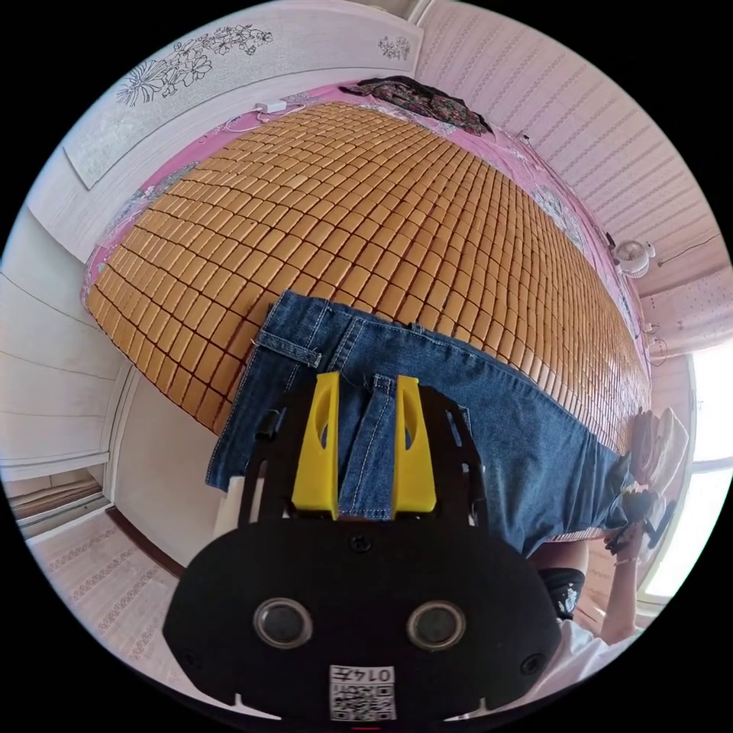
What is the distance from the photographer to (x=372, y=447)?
0.726ft

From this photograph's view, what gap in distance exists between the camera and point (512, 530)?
256mm

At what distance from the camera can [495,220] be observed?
34.3 cm

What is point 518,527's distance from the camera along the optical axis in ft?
0.854

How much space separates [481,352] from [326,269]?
0.756ft

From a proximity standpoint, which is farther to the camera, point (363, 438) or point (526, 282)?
point (526, 282)

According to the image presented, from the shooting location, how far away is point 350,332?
22.8 cm

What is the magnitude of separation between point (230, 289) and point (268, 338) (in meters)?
0.095

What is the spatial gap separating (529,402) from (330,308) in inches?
12.85

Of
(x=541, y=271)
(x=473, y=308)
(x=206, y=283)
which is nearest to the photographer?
(x=206, y=283)

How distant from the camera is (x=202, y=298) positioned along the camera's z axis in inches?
8.31

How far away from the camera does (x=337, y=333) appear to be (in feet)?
0.738

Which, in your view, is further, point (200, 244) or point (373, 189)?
point (373, 189)

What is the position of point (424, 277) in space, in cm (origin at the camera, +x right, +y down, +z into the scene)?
(7.7, -13.2, 27.3)

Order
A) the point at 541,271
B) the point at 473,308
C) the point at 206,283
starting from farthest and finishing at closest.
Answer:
the point at 541,271 > the point at 473,308 > the point at 206,283

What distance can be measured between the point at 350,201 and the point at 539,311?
39.6 cm

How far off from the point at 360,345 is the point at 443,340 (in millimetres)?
104

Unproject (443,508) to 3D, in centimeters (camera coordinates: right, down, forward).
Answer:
(2.4, 4.3, 5.8)

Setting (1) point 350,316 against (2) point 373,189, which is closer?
(1) point 350,316

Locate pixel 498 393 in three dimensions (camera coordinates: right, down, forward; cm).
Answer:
(18.6, 2.8, 27.2)

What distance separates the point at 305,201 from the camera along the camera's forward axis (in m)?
0.257

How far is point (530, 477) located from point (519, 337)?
238 millimetres

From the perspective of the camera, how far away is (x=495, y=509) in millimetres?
251
